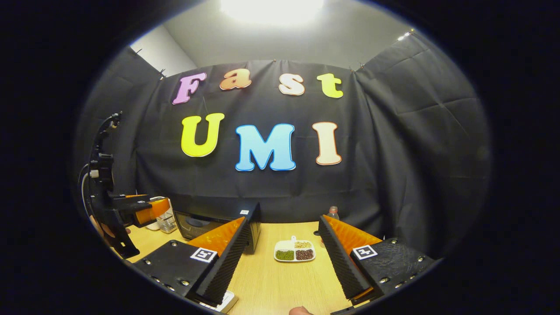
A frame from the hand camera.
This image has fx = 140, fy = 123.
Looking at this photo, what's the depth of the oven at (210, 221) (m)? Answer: around 0.391 meters
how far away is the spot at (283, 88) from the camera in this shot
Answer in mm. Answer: around 839 millimeters
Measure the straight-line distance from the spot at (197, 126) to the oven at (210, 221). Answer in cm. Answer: around 67.8 centimeters
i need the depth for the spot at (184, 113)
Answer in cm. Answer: around 75.7 centimeters
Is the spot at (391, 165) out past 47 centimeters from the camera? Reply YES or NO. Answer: YES
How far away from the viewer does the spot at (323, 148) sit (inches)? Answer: around 31.2 inches
